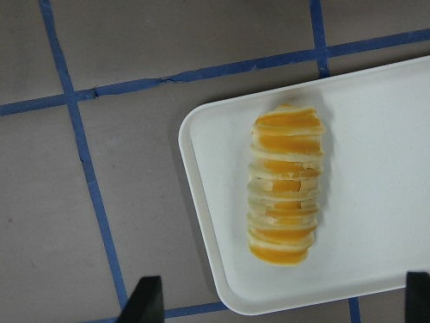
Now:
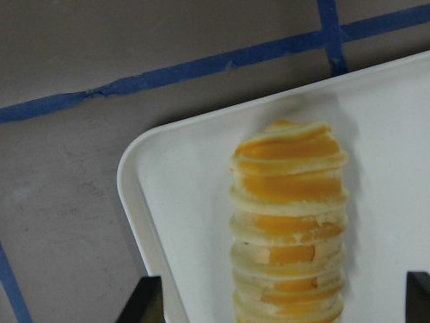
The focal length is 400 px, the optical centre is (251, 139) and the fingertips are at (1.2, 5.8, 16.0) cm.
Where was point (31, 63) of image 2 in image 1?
[129, 57]
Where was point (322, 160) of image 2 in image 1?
[309, 129]
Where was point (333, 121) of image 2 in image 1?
[318, 106]
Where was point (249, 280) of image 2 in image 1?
[258, 202]
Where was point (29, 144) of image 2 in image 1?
[121, 110]
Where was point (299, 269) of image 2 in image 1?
[290, 195]
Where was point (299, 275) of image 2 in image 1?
[290, 198]
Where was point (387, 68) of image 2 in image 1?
[354, 75]
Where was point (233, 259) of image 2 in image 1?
[249, 190]
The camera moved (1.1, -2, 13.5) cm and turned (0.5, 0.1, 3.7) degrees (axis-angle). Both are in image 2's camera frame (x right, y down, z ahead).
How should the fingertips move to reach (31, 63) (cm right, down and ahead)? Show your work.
Same point in image 1: (129, 57)
Lens distortion: small
Without the rotation = (129, 57) rotated by (-0.5, -0.1, -3.7) degrees = (124, 69)
Shift in x = 124 − 31 = 93 px
Pixels from centre = 124 − 251 = -127 px
Depth = (focal length × move right − pixels from centre × move ahead) / shift = (400 × 1.1 − (-127) × 13.5) / 93 = (440 − (-1714.5)) / 93 = 2154.5 / 93 = 23.2 cm
Right of the camera = (x − centre x) × depth / focal length = (31 − 251) × 23.2 / 400 = -12.8 cm
Down from the camera = (y − centre y) × depth / focal length = (63 − 139) × 23.2 / 400 = -4.4 cm
From the fingertips = (right, down, depth) − fingertips = (-12.8, -4.4, 23.2) − (1.2, 5.8, 16.0) = (-14.0, -10.2, 7.2) cm
Is that point where the fingertips would close? no
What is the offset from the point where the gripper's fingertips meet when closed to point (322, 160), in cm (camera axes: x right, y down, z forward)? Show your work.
Same point in image 1: (309, 129)
Lens distortion: small
Without the rotation = (309, 129) rotated by (-0.5, -0.1, -3.7) degrees = (308, 129)
Shift in y = 129 − 160 = -31 px
Pixels from centre = 129 − 139 = -10 px
Depth = (focal length × move down − pixels from centre × move ahead) / shift = (400 × (-2) − (-10) × 13.5) / (-31) = (-800 − (-135)) / (-31) = -665 / (-31) = 21.5 cm
Right of the camera = (x − centre x) × depth / focal length = (322 − 251) × 21.5 / 400 = 3.8 cm
Down from the camera = (y − centre y) × depth / focal length = (160 − 139) × 21.5 / 400 = 1.1 cm
From the fingertips = (right, down, depth) − fingertips = (3.8, 1.1, 21.5) − (1.2, 5.8, 16.0) = (2.6, -4.7, 5.5) cm
Is that point where the fingertips would close? no
